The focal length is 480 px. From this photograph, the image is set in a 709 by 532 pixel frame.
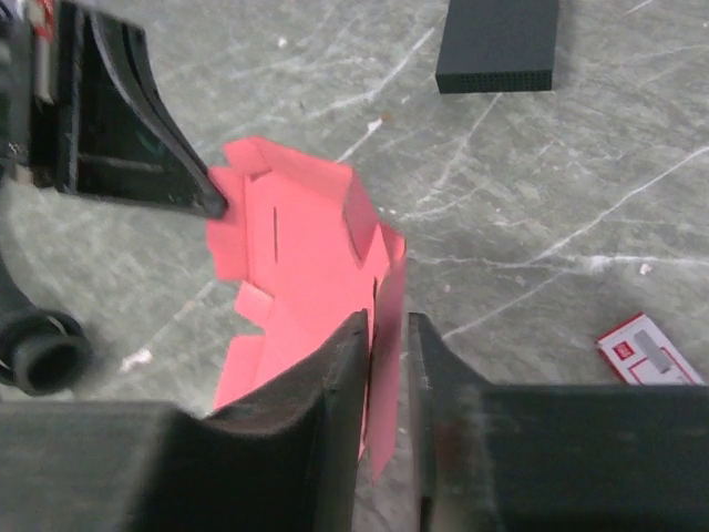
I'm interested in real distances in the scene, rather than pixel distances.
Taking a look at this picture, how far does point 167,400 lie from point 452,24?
1.347 ft

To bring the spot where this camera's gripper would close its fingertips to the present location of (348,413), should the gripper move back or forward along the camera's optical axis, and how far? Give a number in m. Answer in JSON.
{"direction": "back", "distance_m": 0.054}

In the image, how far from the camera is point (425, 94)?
1.454ft

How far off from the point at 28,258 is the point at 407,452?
45.0 cm

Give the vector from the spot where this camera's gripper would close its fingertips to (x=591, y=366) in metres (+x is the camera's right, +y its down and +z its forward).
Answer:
(0.147, 0.049, 0.156)

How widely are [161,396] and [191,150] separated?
218mm

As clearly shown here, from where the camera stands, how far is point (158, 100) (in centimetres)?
30.0

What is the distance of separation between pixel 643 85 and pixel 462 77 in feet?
0.49

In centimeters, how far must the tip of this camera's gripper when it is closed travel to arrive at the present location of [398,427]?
20.8

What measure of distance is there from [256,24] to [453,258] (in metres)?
0.39

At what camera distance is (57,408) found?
0.04 metres

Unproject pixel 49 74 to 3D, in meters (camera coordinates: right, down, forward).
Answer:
(-0.152, -0.096, 0.257)

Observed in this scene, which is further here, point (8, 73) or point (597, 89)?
point (597, 89)

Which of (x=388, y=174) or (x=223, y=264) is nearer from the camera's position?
(x=223, y=264)

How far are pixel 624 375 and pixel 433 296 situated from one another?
0.14 meters

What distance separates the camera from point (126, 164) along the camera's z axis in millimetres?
289

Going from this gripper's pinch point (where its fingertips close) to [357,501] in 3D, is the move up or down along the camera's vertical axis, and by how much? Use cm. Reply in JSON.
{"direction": "down", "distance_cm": 14.1}

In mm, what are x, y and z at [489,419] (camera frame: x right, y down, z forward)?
(9, 10, 32)

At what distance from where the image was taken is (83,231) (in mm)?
526

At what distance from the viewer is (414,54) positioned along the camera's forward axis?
1.532 feet

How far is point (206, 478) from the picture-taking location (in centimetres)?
4.0

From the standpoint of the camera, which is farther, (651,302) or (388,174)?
(388,174)

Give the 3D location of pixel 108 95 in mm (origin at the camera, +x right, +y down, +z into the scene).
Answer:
(-133, -93, 275)

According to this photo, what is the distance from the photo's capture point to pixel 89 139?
0.919ft

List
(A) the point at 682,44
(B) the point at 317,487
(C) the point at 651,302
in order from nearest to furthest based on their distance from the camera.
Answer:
(B) the point at 317,487, (C) the point at 651,302, (A) the point at 682,44

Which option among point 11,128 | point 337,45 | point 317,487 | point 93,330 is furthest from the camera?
point 337,45

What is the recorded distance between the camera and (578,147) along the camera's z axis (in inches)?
14.50
